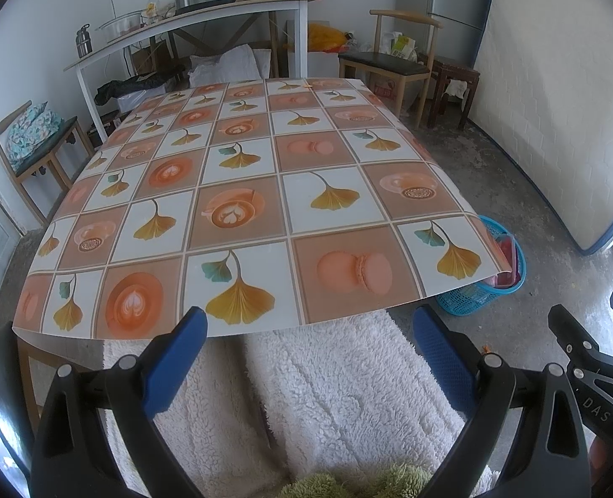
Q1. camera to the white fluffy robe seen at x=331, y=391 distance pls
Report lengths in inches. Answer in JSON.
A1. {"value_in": 6.9}

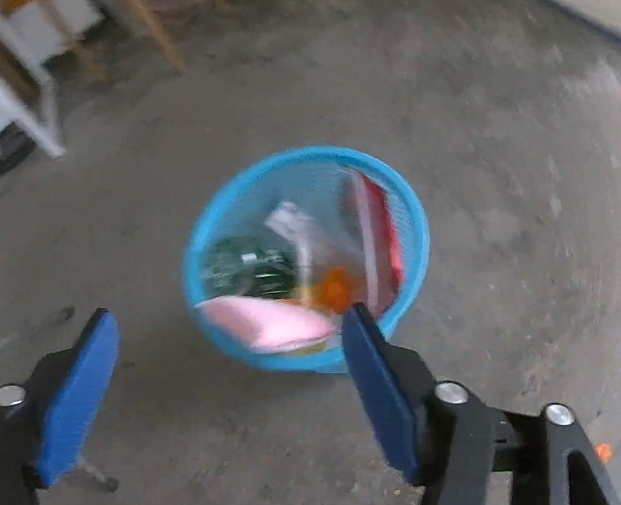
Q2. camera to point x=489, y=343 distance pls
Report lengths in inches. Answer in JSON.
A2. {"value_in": 19.9}

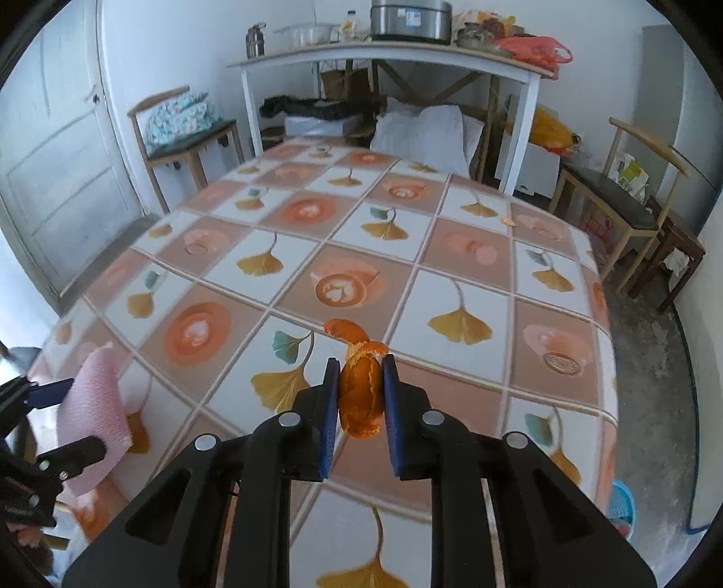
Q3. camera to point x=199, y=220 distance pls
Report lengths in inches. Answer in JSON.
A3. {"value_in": 12.9}

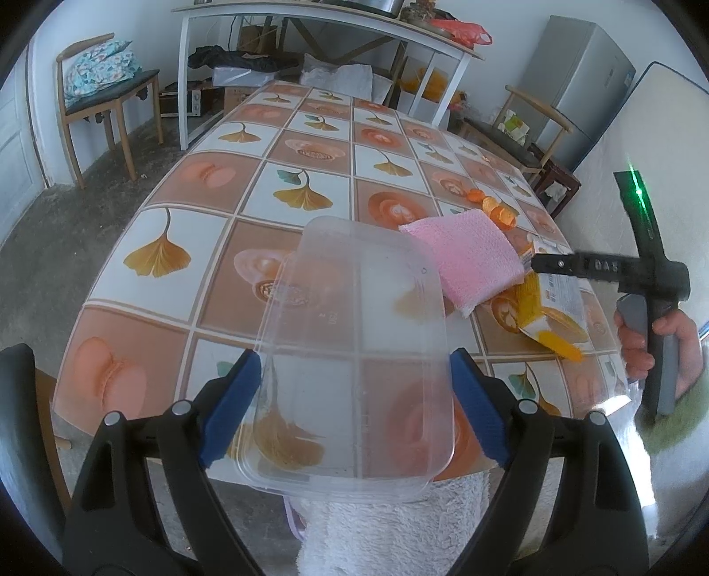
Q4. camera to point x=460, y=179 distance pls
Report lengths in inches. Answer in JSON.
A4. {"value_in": 14.6}

